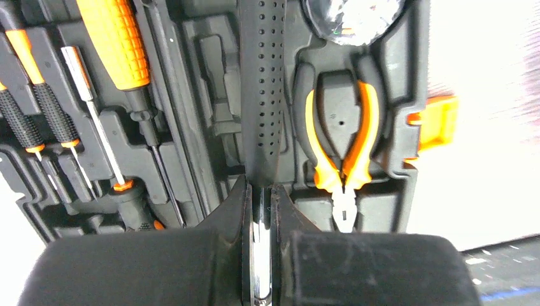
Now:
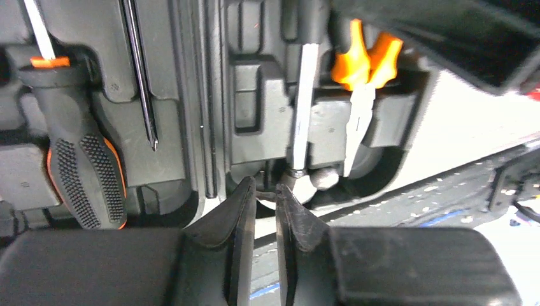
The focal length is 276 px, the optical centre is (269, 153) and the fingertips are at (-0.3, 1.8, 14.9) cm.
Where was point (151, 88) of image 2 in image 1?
[176, 197]
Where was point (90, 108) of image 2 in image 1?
[145, 207]
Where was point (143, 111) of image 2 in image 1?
[174, 209]
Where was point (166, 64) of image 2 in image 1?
[180, 184]
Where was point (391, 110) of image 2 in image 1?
[375, 207]
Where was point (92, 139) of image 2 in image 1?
[145, 226]
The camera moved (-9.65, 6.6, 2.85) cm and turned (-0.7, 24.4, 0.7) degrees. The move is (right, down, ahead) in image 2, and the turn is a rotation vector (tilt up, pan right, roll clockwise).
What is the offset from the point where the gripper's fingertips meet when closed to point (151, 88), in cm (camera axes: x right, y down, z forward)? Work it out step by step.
Same point in image 1: (176, 197)
Lens distortion: small
Without the rotation = (176, 197) rotated by (0.7, -24.4, -0.7) degrees = (13, 208)
Parallax in x = 13 - 151 = -138 px
Pixels from centre = 13 - 269 = -256 px
Depth = (focal length * move right - pixels from centre * move ahead) / parallax = (276 * (-9.65) - (-256) * 2.85) / (-138) = (-2663.4 - (-729.6)) / (-138) = -1933.8 / (-138) = 14.0 cm
Right of the camera = (x - centre x) * depth / focal length = (151 - 269) * 14.0 / 276 = -6.0 cm
Down from the camera = (y - centre y) * depth / focal length = (88 - 153) * 14.0 / 276 = -3.3 cm
Offset = (right, down, depth) - fingertips = (-6.0, -3.3, 14.0) - (-0.3, 1.8, 14.9) = (-5.7, -5.1, -0.9) cm
Between the fingers? no
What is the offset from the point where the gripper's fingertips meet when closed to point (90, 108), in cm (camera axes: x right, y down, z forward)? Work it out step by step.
Same point in image 1: (145, 207)
Lens distortion: small
Without the rotation = (145, 207) rotated by (0.7, -24.4, -0.7) degrees = (-42, 226)
Parallax in x = -42 - 90 = -132 px
Pixels from centre = -42 - 269 = -311 px
Depth = (focal length * move right - pixels from centre * move ahead) / parallax = (276 * (-9.65) - (-311) * 2.85) / (-132) = (-2663.4 - (-886.35)) / (-132) = -1777.05 / (-132) = 13.5 cm
Right of the camera = (x - centre x) * depth / focal length = (90 - 269) * 13.5 / 276 = -8.8 cm
Down from the camera = (y - centre y) * depth / focal length = (108 - 153) * 13.5 / 276 = -2.2 cm
Offset = (right, down, depth) - fingertips = (-8.8, -2.2, 13.5) - (-0.3, 1.8, 14.9) = (-8.5, -4.0, -1.4) cm
Between the fingers? no
